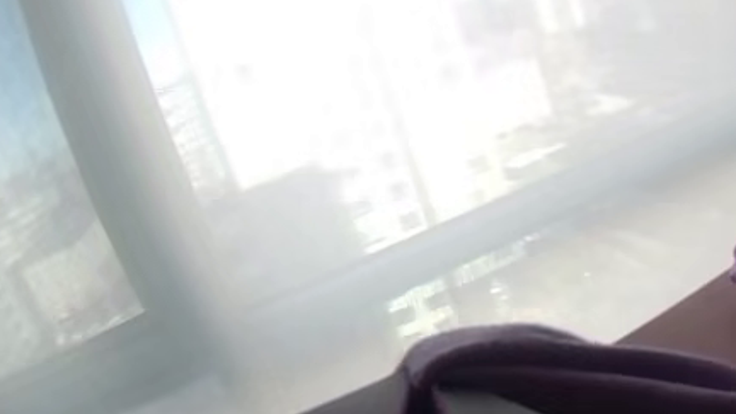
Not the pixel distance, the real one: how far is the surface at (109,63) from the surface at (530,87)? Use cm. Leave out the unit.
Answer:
62.1
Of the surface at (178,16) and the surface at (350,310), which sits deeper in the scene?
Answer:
surface at (350,310)
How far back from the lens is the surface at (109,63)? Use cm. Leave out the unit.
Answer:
72.0
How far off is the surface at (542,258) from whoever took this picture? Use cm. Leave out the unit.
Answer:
94.7
